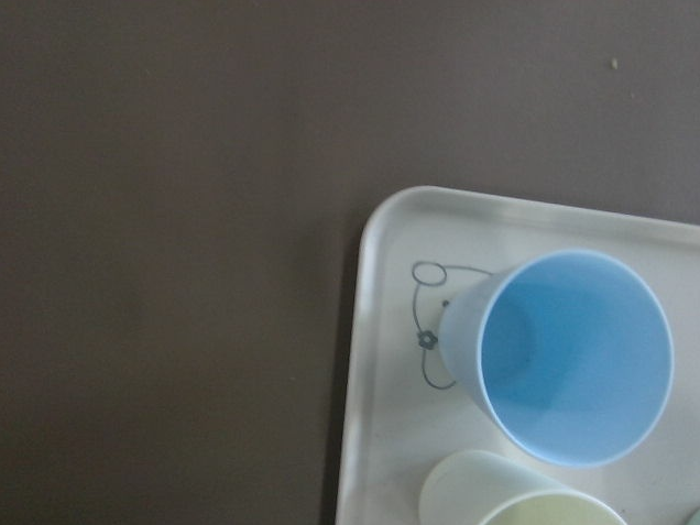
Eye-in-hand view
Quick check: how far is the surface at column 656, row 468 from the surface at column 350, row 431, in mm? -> roughly 168 mm
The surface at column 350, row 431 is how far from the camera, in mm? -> roughly 251 mm
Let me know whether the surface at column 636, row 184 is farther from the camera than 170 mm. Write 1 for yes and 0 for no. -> 1
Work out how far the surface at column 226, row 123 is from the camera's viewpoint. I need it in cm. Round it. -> roughly 25 cm
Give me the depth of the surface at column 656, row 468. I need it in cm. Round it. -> roughly 27 cm
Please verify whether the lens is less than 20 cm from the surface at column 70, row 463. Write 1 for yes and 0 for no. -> 0
